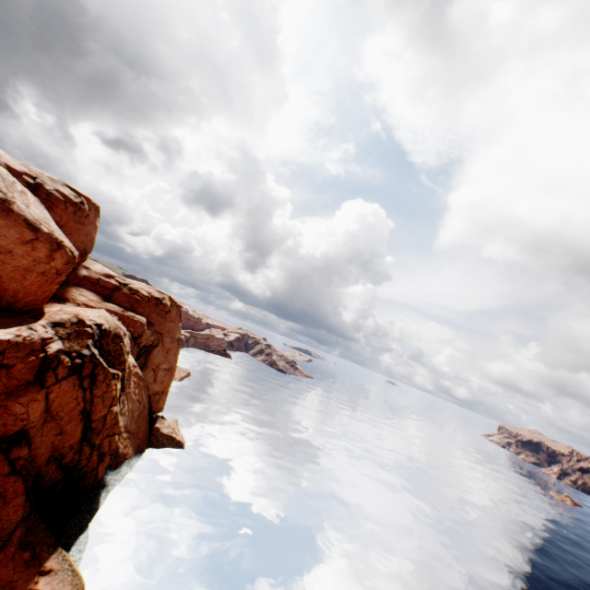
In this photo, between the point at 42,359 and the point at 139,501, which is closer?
the point at 42,359

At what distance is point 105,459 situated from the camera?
97.9 ft

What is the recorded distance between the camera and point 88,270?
43.0 meters

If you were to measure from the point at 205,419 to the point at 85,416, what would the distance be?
1229 inches

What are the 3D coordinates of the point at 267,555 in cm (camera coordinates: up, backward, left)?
(-2595, -2939, 271)

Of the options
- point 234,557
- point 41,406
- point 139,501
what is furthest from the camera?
point 139,501

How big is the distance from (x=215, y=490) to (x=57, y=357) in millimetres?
24360

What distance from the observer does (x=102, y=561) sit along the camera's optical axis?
2280 cm

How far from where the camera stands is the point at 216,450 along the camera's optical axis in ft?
150

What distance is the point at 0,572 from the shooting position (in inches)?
711

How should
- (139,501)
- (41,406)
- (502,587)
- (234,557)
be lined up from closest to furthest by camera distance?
(41,406) → (234,557) → (139,501) → (502,587)

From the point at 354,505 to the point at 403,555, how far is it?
29.3ft

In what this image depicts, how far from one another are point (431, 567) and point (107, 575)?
37.4m

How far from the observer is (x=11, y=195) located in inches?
1030

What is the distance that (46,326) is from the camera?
2550 centimetres

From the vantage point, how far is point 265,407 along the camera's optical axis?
7731 centimetres

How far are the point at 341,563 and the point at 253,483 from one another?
14.2 m

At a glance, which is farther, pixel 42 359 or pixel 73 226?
pixel 73 226

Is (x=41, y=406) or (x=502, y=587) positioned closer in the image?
(x=41, y=406)

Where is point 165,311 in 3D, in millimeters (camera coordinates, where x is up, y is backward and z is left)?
(-2757, -50406, 22131)

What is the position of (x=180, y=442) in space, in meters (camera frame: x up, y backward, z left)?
(-21.32, -42.50, 16.54)

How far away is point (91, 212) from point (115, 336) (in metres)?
18.7

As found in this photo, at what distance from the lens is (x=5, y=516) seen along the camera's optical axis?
19.4m
